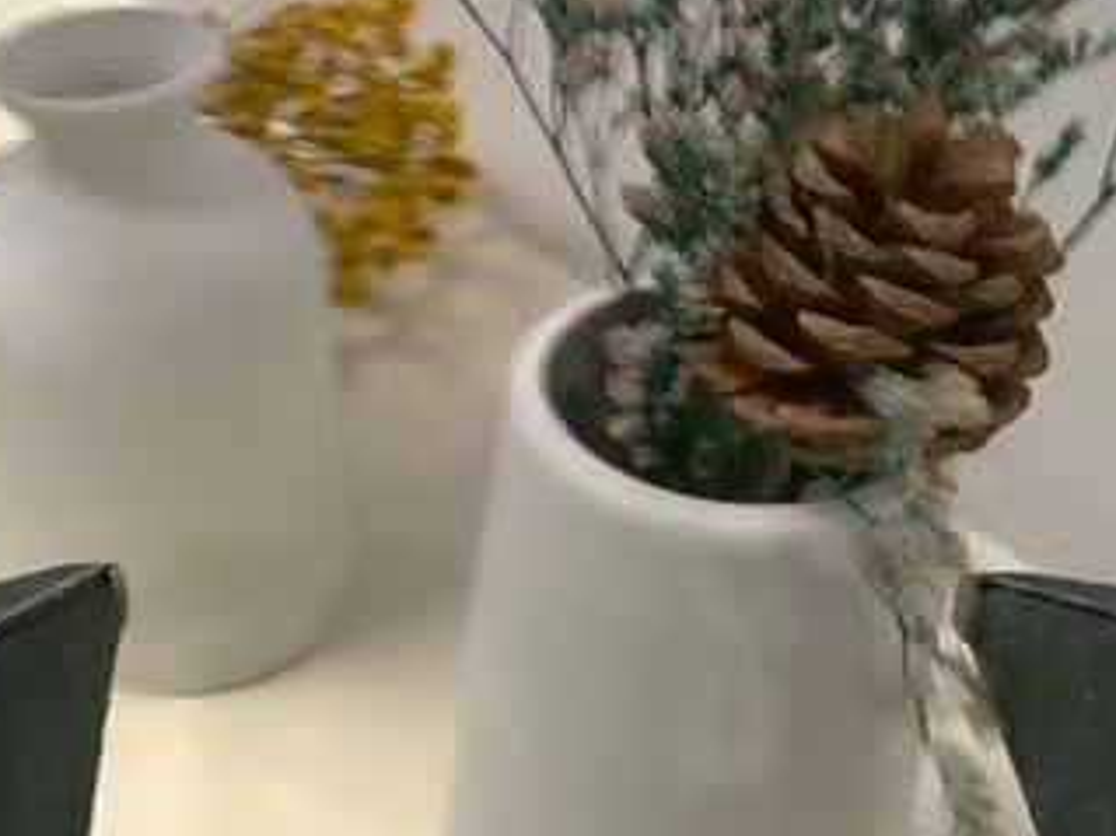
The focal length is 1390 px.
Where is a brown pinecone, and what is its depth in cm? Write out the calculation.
Position in the image: (886, 257)
Edge pixels: (814, 453), (977, 128)
Apparent size = sqrt((977 - 814)**2 + (453 - 128)**2) = 364 px
True size ~ 3.9 cm
Distance from the camera = focal length * true size / apparent size = 1390 * 3.9 / 364 = 14.9 cm
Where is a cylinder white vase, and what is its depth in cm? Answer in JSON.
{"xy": [141, 257], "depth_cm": 26.2}
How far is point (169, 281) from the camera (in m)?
0.264
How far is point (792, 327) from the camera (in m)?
0.152
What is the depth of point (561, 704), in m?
0.191
